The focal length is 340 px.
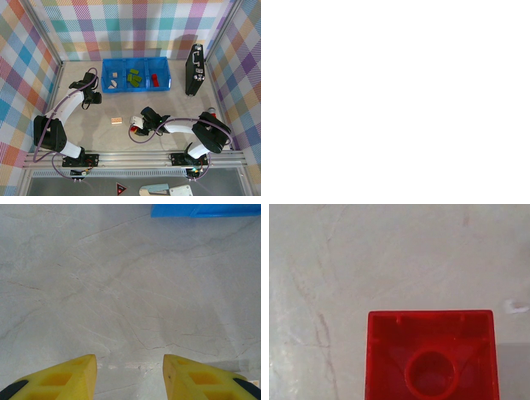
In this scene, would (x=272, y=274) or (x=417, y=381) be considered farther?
(x=272, y=274)

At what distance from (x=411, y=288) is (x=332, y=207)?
0.05 meters

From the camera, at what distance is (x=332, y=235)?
136 millimetres

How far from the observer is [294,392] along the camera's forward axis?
0.12 m

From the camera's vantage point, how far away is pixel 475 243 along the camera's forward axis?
129 mm

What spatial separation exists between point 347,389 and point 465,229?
0.247 feet

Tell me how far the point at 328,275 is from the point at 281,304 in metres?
0.02

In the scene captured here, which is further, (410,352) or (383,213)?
(383,213)

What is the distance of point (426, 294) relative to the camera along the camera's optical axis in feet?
0.41

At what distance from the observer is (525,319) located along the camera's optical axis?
0.12 m

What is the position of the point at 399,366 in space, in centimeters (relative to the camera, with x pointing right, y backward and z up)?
(0.0, -8.7, -1.7)

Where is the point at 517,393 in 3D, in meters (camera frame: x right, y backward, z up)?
(0.041, -0.112, -0.032)

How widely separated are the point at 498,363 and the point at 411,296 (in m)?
0.04

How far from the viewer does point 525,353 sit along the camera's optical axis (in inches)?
4.54

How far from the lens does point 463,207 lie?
13.3 cm

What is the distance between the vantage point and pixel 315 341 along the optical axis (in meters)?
0.12

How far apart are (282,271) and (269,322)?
20 millimetres

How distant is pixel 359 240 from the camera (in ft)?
0.44

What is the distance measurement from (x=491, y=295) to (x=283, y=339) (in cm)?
7.9

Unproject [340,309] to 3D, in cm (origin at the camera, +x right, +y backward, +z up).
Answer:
(-2.2, -12.8, -0.3)
